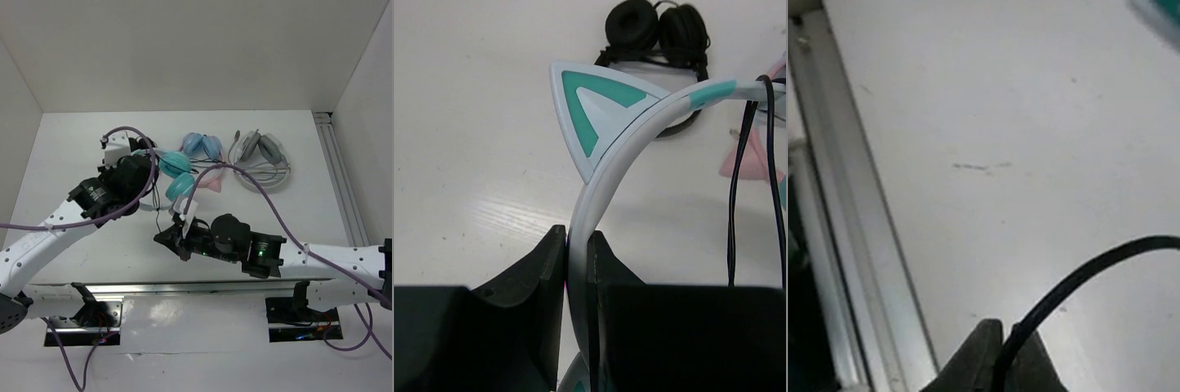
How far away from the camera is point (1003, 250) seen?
1.463ft

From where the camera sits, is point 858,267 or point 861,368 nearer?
point 861,368

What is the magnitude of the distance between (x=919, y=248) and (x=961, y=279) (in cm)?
3.8

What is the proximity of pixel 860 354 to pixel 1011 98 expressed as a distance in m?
0.22

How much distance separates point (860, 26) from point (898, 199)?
0.608 feet

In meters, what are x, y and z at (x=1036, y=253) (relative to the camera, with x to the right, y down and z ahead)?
(0.034, 0.038, 0.441)

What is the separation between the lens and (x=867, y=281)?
18.04 inches

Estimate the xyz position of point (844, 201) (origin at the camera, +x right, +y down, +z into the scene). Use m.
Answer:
(-0.099, 0.005, 0.502)

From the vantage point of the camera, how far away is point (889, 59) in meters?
0.56

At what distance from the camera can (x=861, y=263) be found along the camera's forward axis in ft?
1.54

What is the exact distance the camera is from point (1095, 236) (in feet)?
1.45

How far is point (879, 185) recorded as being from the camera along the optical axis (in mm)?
499

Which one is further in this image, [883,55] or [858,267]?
[883,55]

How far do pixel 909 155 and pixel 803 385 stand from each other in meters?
0.18

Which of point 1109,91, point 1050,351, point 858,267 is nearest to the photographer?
point 1050,351

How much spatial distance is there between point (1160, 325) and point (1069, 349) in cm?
5.6

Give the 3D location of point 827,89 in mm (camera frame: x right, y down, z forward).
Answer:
(-126, -85, 573)

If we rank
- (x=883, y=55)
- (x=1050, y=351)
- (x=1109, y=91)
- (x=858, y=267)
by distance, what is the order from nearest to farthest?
1. (x=1050, y=351)
2. (x=858, y=267)
3. (x=1109, y=91)
4. (x=883, y=55)

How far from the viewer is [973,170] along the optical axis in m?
0.49

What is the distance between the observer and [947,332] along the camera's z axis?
0.42 m

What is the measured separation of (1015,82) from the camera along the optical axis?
53.1 centimetres

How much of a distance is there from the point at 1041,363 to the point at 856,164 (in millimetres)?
420
